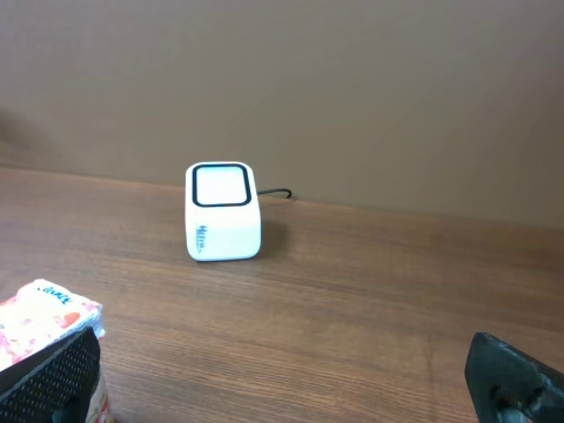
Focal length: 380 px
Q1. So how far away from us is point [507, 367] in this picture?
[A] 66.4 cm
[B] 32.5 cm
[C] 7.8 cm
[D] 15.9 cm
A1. C

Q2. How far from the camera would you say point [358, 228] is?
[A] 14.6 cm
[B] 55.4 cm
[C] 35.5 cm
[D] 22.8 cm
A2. B

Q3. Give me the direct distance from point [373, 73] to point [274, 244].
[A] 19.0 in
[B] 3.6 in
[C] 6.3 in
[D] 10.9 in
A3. D

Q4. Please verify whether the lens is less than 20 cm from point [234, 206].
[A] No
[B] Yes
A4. A

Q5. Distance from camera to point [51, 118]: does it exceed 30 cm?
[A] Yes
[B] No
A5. A

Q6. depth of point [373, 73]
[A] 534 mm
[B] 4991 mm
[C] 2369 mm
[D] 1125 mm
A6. A

